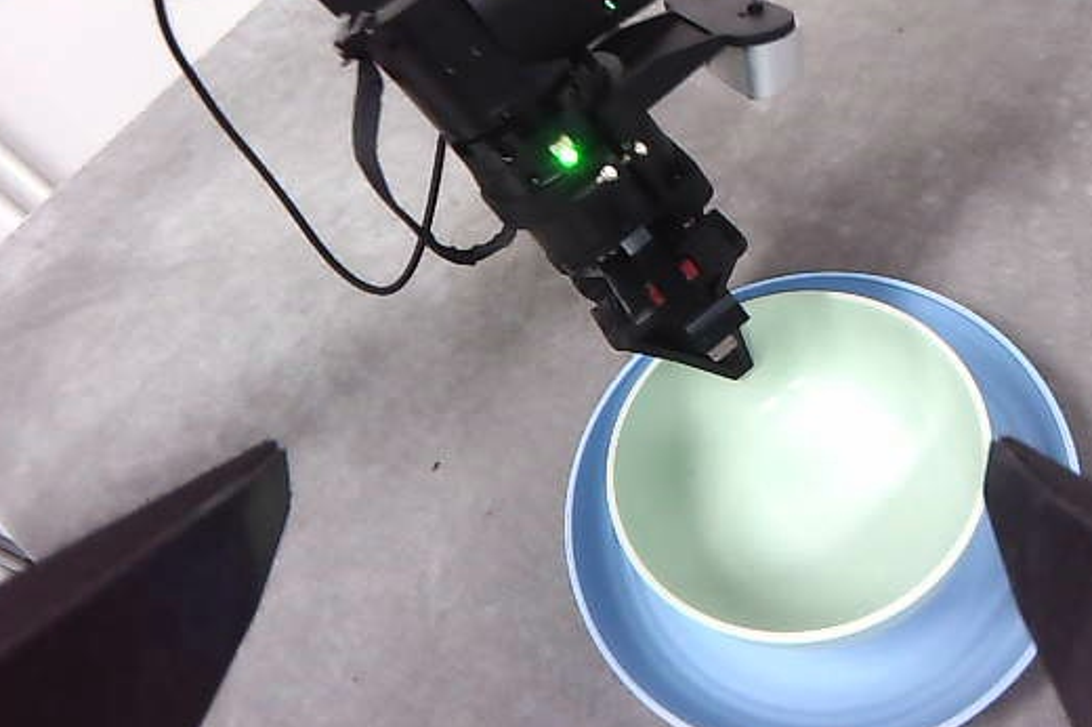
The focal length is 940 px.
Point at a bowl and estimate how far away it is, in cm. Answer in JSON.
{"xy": [799, 499], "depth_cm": 37.4}
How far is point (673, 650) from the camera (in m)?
0.362
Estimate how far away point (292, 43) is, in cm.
76.7
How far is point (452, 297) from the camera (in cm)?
52.7
